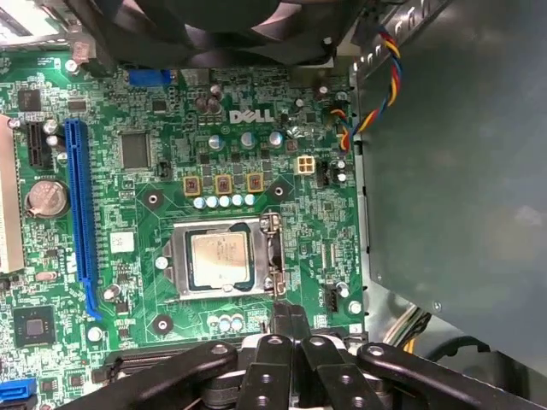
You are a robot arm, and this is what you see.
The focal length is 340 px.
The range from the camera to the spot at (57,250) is 7.7 inches.
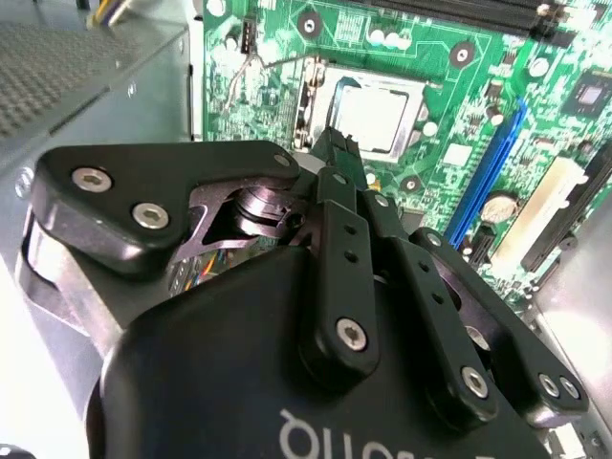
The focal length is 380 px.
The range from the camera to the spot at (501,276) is 10.9 inches.
